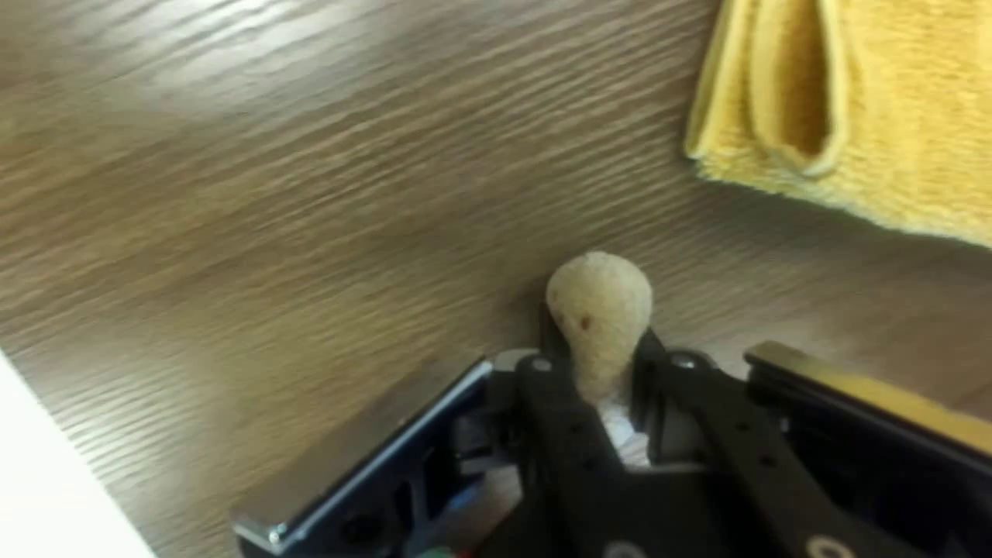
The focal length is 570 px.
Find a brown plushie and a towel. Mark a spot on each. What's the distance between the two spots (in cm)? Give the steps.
Brown plushie: pixel (600, 298), depth ≈ 14.5 cm
Towel: pixel (892, 101), depth ≈ 15.3 cm
Gap in the image plane ≈ 9.6 cm
Depth gap = 15.3 - 14.5 = 0.8 cm
Distance = sqrt(gap in the image plane^2 + depth gap^2) = sqrt(9.6^2 + 0.8^2) = 9.6 cm
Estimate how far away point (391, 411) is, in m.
0.110
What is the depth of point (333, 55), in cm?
15.4
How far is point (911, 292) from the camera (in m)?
0.193
